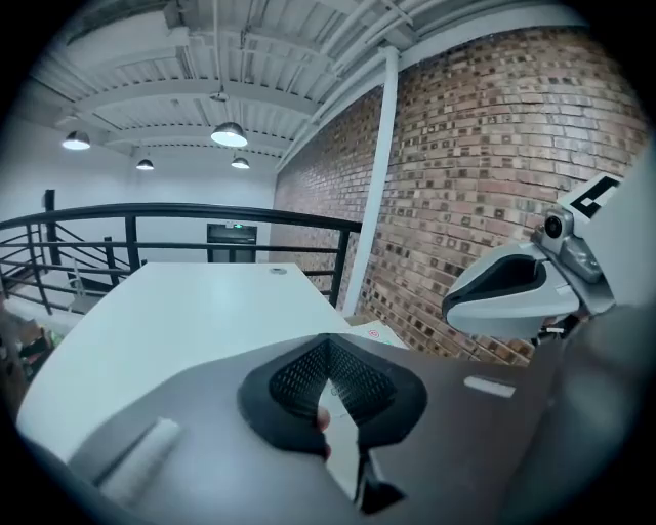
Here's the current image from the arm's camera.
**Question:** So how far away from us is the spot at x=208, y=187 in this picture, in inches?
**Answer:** 167.8 in

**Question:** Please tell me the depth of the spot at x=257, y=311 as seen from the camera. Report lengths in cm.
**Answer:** 32.2 cm

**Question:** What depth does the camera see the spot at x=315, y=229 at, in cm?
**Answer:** 210.6 cm

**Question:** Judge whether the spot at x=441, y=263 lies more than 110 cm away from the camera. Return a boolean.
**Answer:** False

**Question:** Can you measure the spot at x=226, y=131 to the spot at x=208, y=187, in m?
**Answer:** 4.119 m

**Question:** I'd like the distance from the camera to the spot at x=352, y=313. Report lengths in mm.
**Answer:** 1128 mm

